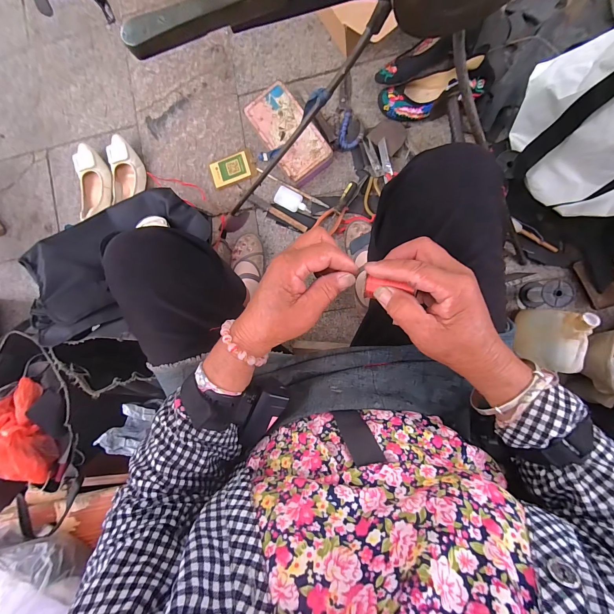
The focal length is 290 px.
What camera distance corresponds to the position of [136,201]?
2.095ft

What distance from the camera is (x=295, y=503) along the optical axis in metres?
0.207

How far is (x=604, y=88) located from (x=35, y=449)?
3.744ft

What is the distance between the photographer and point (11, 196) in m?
0.766

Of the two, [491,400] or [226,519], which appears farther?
[491,400]

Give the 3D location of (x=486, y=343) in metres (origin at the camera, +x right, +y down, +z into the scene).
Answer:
(0.138, 0.028, 0.223)

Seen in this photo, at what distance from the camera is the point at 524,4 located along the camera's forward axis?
0.606 m

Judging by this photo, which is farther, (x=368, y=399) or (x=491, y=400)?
(x=368, y=399)

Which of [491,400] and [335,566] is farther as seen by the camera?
[491,400]

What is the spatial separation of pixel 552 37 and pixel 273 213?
0.672 metres

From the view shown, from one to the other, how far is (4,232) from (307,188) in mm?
836

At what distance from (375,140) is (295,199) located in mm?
224

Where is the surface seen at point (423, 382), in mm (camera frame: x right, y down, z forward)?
(123, 80, 305)

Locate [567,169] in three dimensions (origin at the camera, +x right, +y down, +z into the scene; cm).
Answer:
(48.6, -25.6, 53.8)

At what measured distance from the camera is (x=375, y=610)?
155mm

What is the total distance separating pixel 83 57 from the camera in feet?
2.389

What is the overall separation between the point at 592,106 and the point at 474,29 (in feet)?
1.043

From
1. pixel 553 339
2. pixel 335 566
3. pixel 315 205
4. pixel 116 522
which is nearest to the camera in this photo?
pixel 335 566

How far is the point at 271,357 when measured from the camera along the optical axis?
32.4 cm

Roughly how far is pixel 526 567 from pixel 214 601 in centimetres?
18.3

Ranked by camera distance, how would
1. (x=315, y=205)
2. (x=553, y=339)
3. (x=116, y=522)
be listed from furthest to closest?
(x=315, y=205) > (x=553, y=339) > (x=116, y=522)

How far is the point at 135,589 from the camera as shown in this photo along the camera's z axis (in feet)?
0.607

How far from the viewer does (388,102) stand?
644mm
